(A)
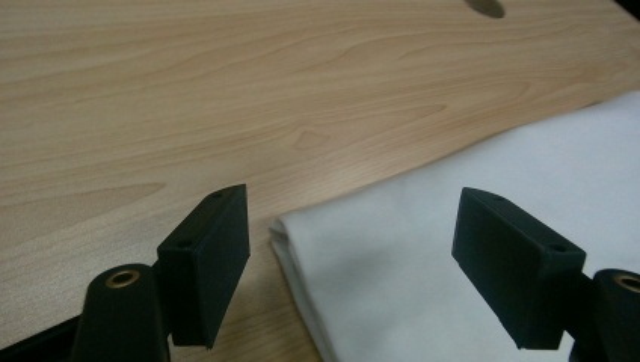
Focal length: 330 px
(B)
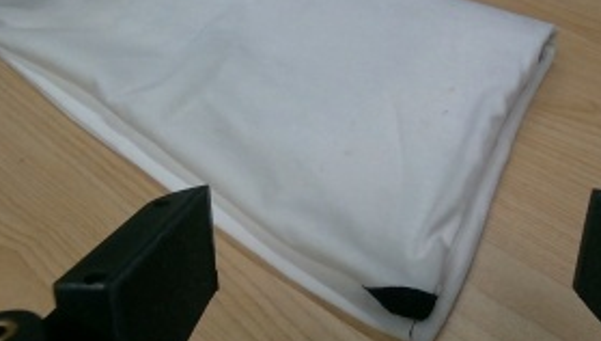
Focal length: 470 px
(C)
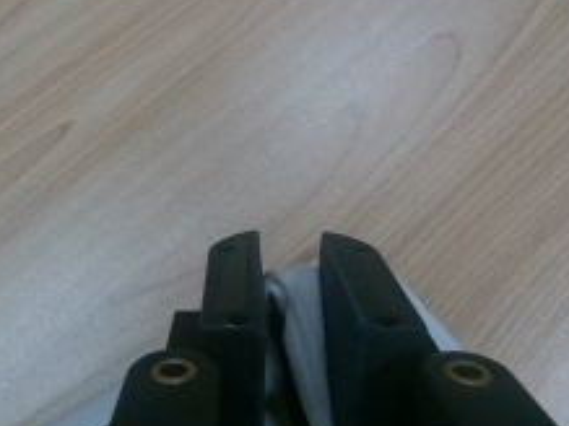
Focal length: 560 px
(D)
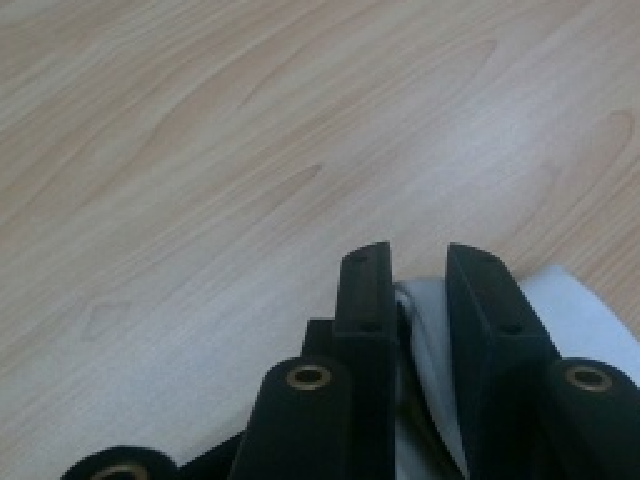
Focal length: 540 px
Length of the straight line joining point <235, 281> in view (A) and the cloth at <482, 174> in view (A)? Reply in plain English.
Roughly 0.144m in a straight line.
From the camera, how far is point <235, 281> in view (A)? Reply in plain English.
Around 0.087m.
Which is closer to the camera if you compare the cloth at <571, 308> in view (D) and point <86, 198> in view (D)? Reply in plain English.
That would be the cloth at <571, 308> in view (D).
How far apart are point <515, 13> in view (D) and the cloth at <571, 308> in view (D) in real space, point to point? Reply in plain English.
Approximately 0.145m.
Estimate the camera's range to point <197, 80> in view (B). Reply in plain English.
0.249m, roughly.
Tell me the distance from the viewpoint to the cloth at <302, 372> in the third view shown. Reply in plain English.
It's roughly 0.099m from the lens.
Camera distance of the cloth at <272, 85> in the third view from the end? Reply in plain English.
Roughly 0.243m.
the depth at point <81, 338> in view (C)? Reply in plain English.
I'd say 0.158m.
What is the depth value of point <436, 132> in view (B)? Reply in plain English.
Around 0.200m.
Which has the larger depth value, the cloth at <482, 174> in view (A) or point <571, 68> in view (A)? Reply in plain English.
Point <571, 68> in view (A) is deeper.
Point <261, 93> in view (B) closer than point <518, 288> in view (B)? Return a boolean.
False
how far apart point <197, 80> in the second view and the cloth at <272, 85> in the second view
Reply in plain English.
approx 0.039m
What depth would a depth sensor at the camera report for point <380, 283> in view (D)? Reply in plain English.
Estimated at 0.092m.
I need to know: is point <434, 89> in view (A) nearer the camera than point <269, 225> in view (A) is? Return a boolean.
False
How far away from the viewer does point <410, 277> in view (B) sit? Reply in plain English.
0.160m from the camera.
